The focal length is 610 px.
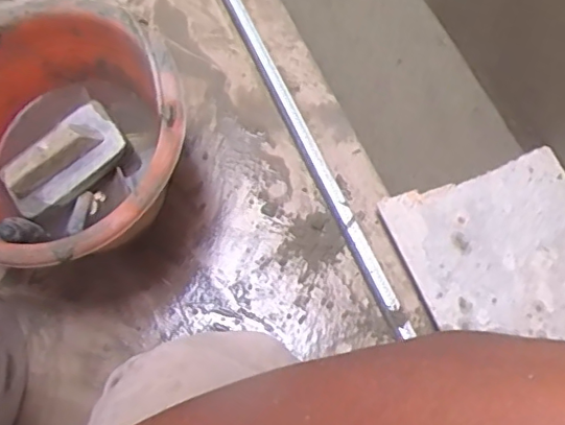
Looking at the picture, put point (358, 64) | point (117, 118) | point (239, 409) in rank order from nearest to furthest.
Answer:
point (239, 409) < point (117, 118) < point (358, 64)

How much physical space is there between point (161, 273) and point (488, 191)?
41.7 centimetres

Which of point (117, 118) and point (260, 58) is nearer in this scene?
point (117, 118)

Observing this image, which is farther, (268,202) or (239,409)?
(268,202)

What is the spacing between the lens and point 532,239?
726mm

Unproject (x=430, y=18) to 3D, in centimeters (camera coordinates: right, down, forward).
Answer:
(22.2, -29.1, 90.3)

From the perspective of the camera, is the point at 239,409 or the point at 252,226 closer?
the point at 239,409

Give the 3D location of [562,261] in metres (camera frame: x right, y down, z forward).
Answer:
(0.331, 0.058, 0.719)

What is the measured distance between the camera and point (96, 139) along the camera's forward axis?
0.674m

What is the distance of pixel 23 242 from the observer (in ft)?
1.858

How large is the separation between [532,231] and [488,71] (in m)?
0.240

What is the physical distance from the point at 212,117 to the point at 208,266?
203 mm

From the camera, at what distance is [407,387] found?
0.197 meters

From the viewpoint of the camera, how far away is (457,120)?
0.851m

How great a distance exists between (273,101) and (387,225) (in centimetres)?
22.8

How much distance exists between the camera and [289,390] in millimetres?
205

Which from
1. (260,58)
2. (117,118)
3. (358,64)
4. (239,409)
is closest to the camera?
(239,409)

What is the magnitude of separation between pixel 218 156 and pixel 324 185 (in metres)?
0.146

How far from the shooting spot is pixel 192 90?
2.649 ft

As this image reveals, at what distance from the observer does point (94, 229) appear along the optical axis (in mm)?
565

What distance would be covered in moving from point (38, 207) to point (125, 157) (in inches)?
4.36

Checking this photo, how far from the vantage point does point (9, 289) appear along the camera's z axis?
0.742 metres

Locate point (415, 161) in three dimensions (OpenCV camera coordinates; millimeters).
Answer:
(182, -70, 829)
